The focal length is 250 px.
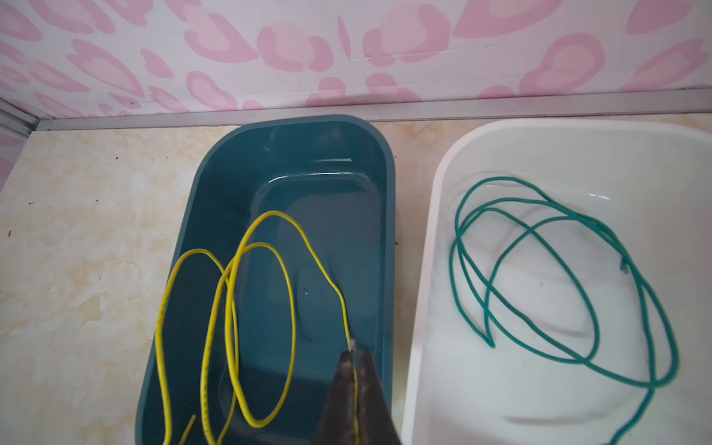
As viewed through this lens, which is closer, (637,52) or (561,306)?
(561,306)

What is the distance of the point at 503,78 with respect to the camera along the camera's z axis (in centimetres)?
23.7

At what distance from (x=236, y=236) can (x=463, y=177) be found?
20.6cm

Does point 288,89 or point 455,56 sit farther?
point 288,89

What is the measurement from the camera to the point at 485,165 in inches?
7.12

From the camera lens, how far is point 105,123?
37.6cm

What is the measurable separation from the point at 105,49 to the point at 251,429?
394 mm

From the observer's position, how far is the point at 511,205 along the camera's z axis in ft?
0.647

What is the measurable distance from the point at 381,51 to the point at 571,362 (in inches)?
10.73

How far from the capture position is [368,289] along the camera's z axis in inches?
8.27

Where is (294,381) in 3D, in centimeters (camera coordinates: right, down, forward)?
(-4.9, 12.1, 20.5)

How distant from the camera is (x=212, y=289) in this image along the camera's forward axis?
21.4cm

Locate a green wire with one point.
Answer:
(508, 182)

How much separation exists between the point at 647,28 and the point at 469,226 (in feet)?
0.608

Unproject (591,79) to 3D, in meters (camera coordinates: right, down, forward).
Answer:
(0.215, -0.123, 0.226)

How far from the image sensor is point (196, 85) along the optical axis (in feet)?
1.001

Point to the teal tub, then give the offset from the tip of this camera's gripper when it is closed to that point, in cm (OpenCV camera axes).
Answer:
(293,154), offset (-5.4, -11.0, 13.4)

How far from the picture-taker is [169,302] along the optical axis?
17.9 cm

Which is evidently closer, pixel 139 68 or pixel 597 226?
pixel 597 226

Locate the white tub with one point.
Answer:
[435,231]
